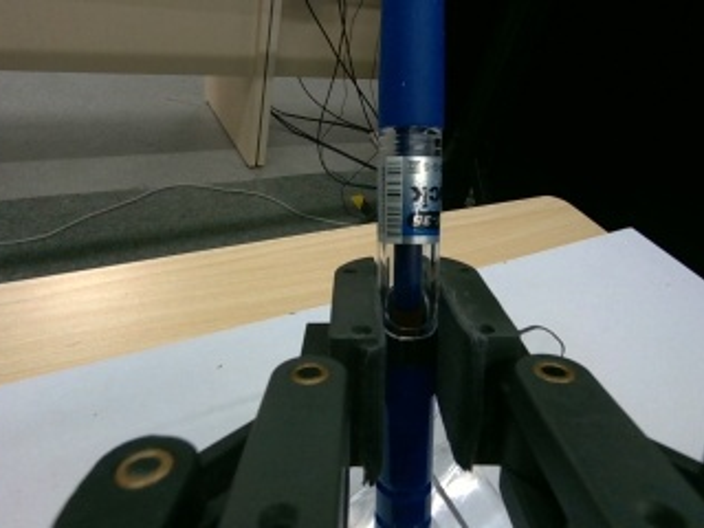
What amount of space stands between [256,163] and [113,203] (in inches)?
19.79

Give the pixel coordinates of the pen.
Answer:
(410,166)

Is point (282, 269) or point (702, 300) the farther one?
point (702, 300)

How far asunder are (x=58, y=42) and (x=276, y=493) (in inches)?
56.87

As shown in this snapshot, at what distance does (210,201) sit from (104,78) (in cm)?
97.8

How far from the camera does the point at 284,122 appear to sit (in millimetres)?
2019

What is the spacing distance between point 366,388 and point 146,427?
205 mm

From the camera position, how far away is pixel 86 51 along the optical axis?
1217 mm

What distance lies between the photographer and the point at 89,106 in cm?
183.9

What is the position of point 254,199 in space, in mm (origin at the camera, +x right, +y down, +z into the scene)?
(-327, -217, 1607)

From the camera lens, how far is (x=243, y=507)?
0.048 m

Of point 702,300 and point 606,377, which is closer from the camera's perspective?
point 606,377

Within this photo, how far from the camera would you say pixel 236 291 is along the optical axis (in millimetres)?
352

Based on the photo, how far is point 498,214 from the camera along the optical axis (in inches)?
20.13

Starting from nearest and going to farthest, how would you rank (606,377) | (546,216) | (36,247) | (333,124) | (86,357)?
1. (86,357)
2. (606,377)
3. (546,216)
4. (36,247)
5. (333,124)

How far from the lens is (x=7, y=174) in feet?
4.737

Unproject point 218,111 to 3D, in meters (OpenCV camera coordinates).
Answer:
(-0.532, -0.612, 1.921)

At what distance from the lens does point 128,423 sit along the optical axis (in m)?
0.239
